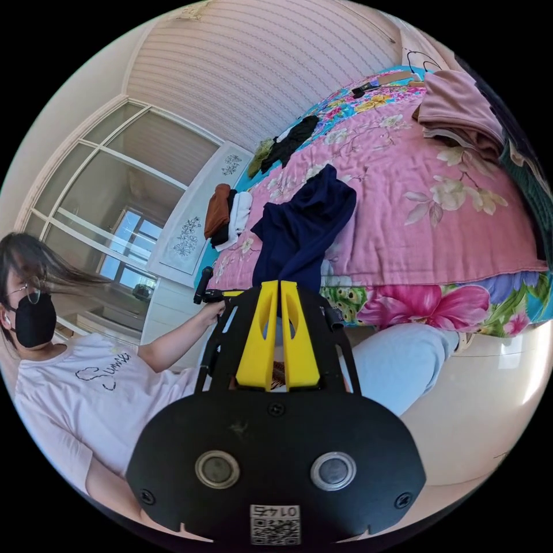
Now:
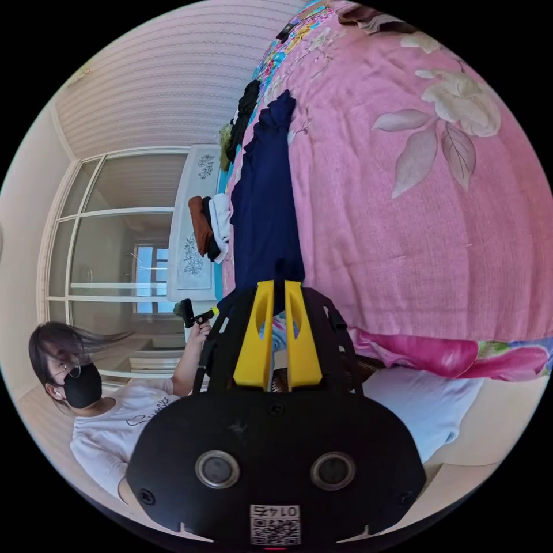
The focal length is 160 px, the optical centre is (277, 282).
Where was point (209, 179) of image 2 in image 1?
[230, 177]
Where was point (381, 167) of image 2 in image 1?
[402, 212]
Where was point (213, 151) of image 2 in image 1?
[243, 156]
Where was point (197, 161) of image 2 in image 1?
[226, 157]
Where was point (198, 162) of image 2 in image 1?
[226, 158]
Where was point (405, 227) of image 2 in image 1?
[408, 236]
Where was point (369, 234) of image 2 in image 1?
[391, 236]
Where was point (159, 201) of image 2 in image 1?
[175, 174]
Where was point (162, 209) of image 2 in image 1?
[176, 182]
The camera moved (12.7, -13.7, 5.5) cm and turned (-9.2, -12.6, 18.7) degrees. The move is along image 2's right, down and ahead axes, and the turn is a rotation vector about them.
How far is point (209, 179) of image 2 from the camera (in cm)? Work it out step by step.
In image 1: (230, 177)
Lens distortion: too large to triangulate
Depth by eye: about 142.6 cm
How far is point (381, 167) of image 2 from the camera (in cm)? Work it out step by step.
In image 1: (402, 212)
Lens distortion: too large to triangulate
Depth by eye: about 8.9 cm
